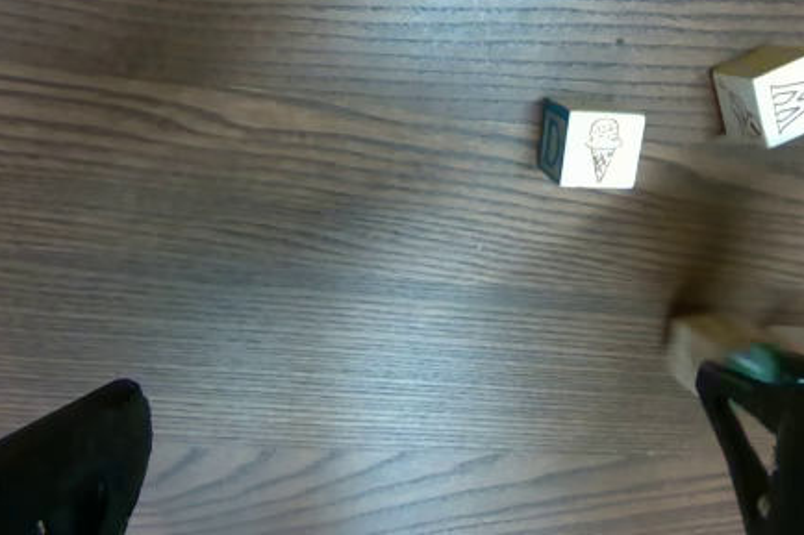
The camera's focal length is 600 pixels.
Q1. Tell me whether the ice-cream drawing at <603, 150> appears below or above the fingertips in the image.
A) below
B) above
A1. B

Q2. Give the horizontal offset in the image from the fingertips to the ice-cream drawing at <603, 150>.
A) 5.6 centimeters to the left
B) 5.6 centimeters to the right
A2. B

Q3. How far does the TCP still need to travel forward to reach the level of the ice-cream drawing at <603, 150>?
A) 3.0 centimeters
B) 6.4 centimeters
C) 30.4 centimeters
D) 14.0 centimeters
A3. D

